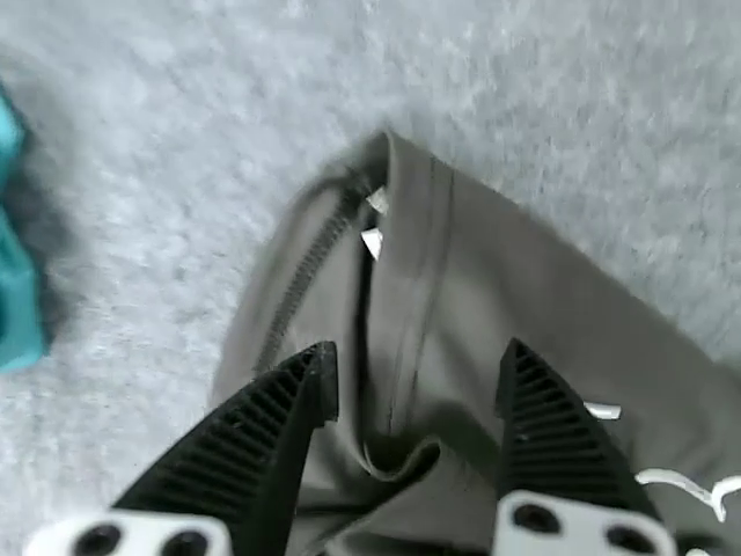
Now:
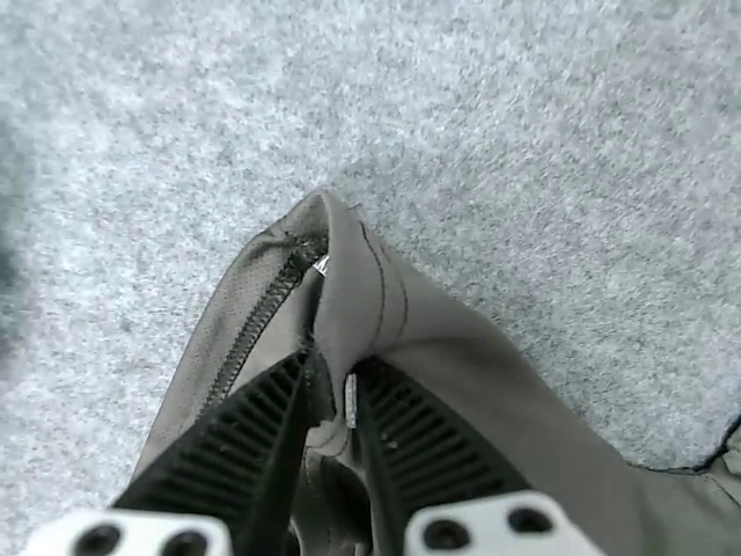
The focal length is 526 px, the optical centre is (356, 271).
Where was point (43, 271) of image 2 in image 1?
[94, 228]
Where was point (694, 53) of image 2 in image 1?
out of view
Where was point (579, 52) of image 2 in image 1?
out of view
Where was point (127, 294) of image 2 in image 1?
[175, 242]
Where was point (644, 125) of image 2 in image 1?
out of view
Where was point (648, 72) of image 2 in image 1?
out of view
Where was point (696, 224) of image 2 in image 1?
out of view
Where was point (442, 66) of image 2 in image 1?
out of view
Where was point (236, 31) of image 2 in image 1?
out of view
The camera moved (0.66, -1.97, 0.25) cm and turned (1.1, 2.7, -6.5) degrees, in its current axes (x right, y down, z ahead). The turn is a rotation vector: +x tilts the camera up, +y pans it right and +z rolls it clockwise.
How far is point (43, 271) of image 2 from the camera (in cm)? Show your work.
Match in image 1: (94, 228)
Lens distortion: small
Without the rotation = (94, 228) rotated by (-1.1, -2.7, 6.5) degrees = (69, 206)
Disparity in y = 206 − 271 = -65 px
Pixels from centre = 206 − 271 = -65 px
Depth = (focal length × move down − pixels from centre × move ahead) ÷ disparity = (526 × (-1.97) − (-65) × 0.25) ÷ (-65) = (-1036.22 − (-16.25)) ÷ (-65) = -1019.97 ÷ (-65) = 15.7 cm
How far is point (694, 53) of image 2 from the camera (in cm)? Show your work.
Match in image 1: out of view, so can't triangulate
Estimated depth ≈ 14.1 cm
